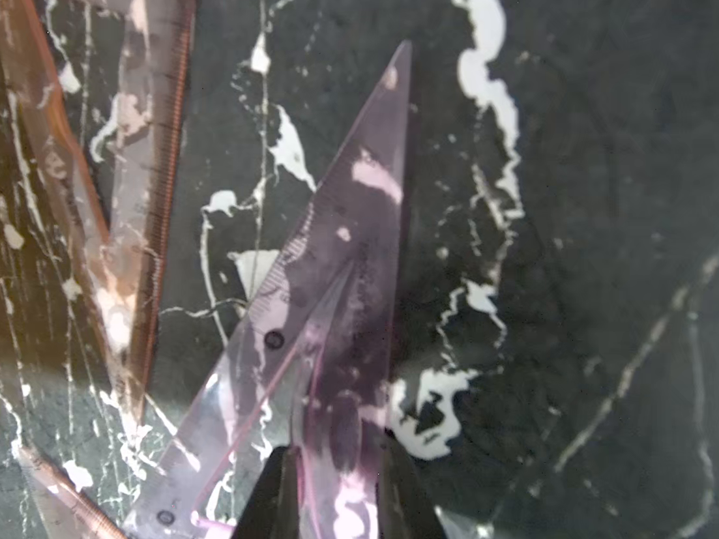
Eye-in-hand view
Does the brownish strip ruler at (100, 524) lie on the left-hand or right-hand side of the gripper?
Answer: Left.
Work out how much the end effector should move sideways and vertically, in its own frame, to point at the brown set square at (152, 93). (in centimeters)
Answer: 3.9 centimeters to the left, then 6.9 centimeters up.
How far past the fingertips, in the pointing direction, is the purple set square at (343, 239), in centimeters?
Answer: About 0.8 centimeters.
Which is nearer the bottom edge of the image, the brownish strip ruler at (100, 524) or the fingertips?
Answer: The brownish strip ruler at (100, 524).
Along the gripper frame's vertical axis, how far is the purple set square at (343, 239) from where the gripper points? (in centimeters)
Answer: 4.8 centimeters up.
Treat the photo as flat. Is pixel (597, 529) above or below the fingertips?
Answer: Below.
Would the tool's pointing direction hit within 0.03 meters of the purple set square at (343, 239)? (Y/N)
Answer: N.
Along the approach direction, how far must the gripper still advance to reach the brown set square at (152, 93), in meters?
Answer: About 0.027 meters.
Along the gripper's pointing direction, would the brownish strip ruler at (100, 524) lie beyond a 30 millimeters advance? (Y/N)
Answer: N.
